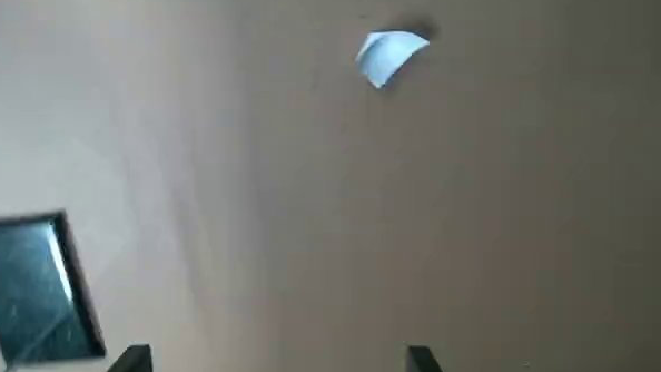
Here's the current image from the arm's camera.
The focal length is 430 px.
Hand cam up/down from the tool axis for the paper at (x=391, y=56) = up
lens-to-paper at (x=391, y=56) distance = 45.0 cm
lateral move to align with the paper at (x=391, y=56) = right 9.6 cm
